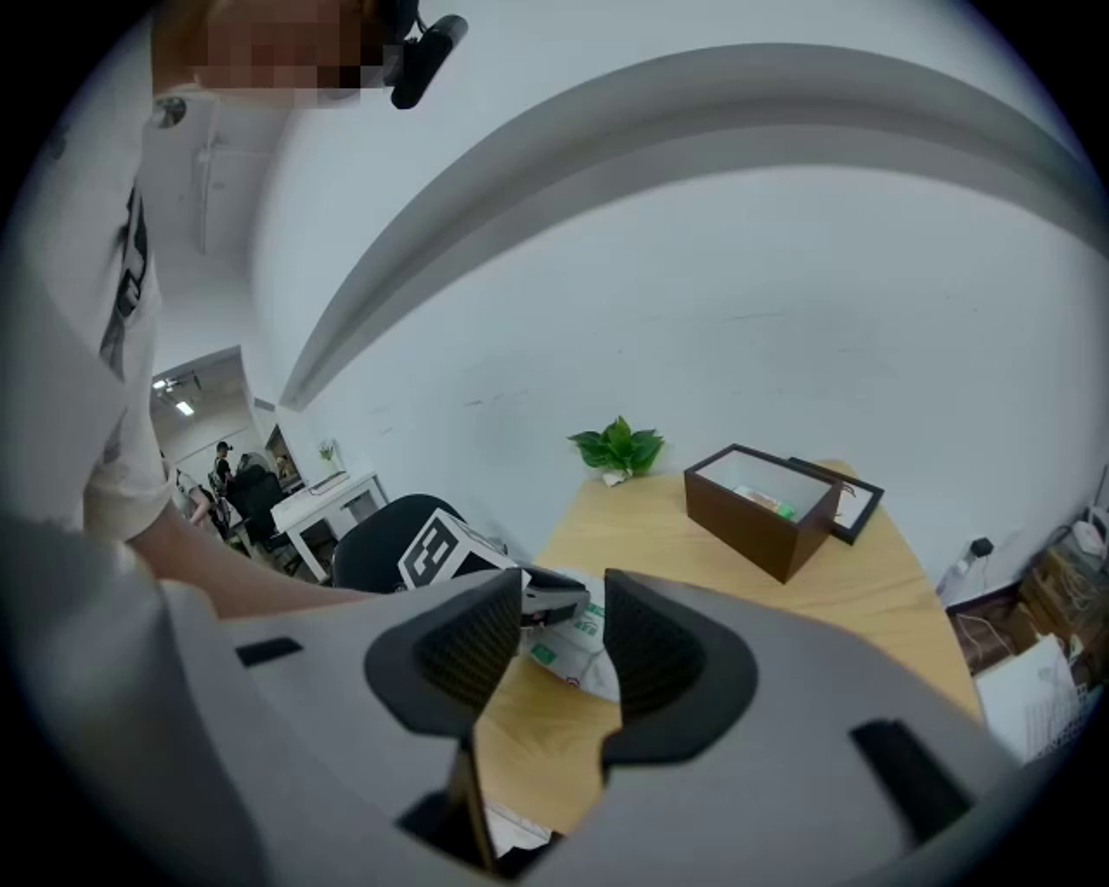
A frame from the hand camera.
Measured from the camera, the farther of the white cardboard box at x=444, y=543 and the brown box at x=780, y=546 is the brown box.
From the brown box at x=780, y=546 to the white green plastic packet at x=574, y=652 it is two hundred seventy-four millimetres.
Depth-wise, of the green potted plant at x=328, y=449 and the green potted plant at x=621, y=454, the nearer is the green potted plant at x=621, y=454.
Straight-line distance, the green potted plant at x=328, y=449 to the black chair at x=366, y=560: one thousand four hundred thirty-nine millimetres.
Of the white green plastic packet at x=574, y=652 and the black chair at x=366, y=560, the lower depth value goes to the white green plastic packet.
